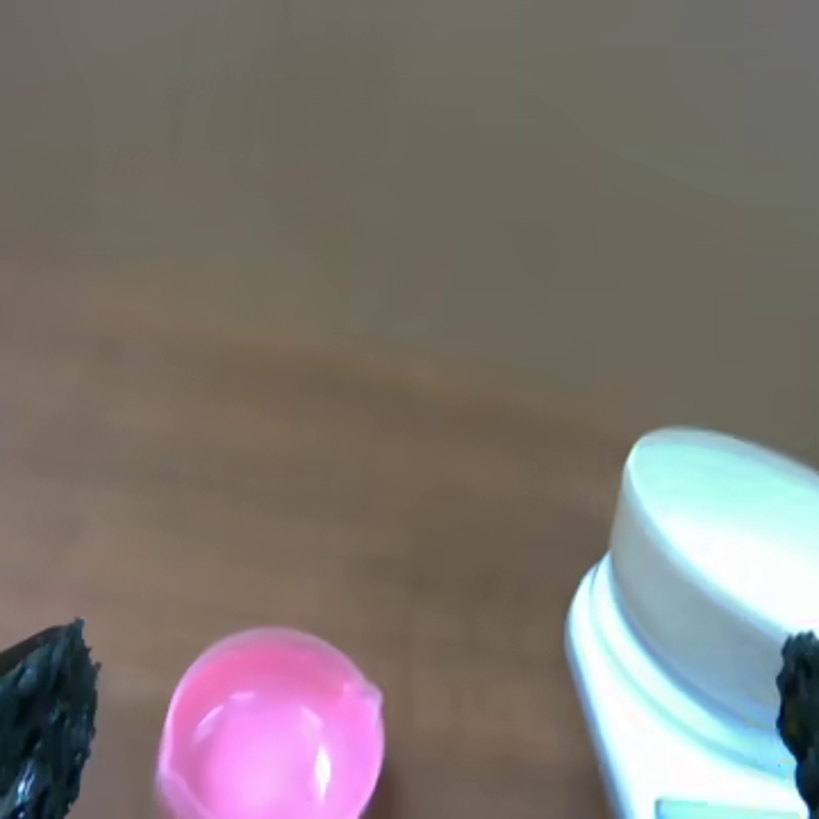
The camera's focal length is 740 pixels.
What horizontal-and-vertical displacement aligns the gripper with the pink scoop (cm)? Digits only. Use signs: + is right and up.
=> [-6.6, -15.0]
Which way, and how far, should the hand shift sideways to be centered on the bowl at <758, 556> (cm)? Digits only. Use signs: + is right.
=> +16.9
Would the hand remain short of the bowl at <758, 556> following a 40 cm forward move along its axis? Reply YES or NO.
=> NO
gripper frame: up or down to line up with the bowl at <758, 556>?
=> down
